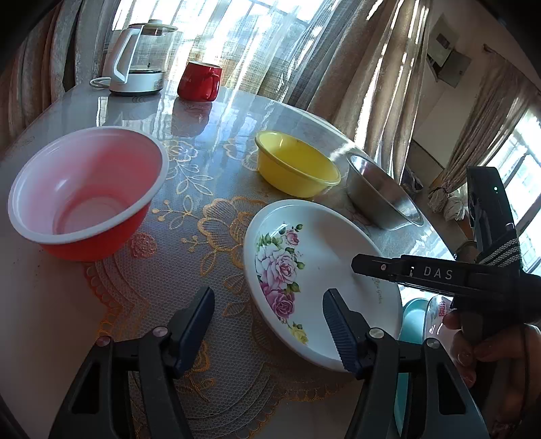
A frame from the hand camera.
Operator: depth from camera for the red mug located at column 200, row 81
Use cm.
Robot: Approx. 31.1 cm.
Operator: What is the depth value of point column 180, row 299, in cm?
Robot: Approx. 11.5 cm.
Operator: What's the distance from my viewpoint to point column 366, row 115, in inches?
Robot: Approx. 32.6 in.
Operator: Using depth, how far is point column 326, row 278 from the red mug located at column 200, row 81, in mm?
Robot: Approx. 413 mm.
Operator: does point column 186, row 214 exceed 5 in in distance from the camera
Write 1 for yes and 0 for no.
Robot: 1
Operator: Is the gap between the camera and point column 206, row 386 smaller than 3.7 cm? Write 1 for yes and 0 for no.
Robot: 0
